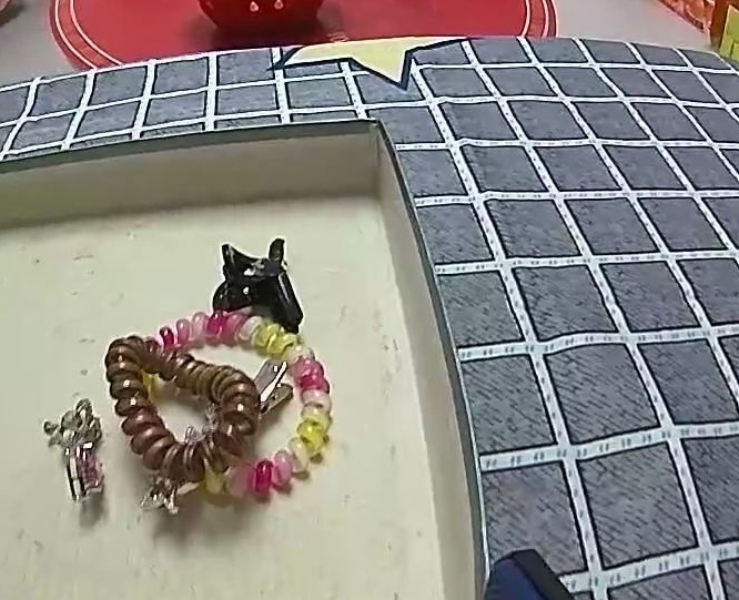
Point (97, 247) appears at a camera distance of 268 millimeters.
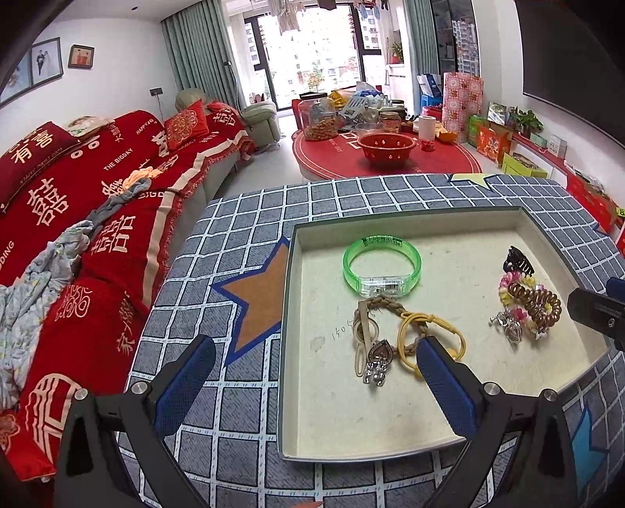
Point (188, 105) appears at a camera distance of 1721 millimeters.
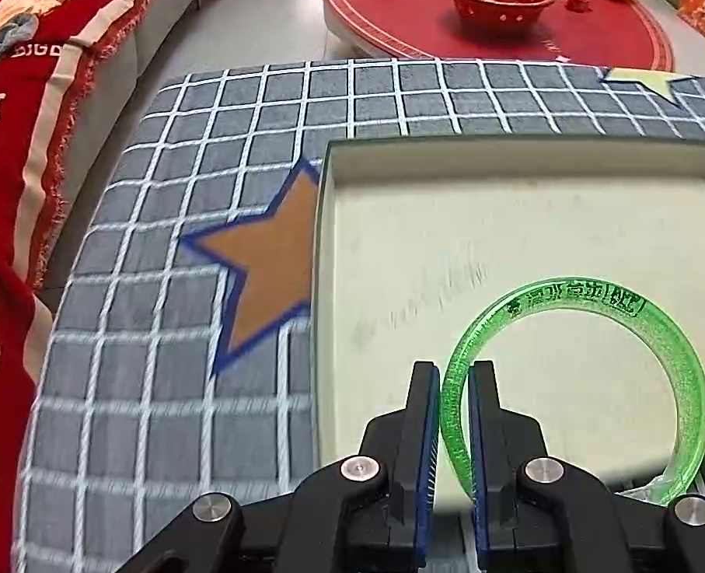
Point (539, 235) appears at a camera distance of 269 millimeters.
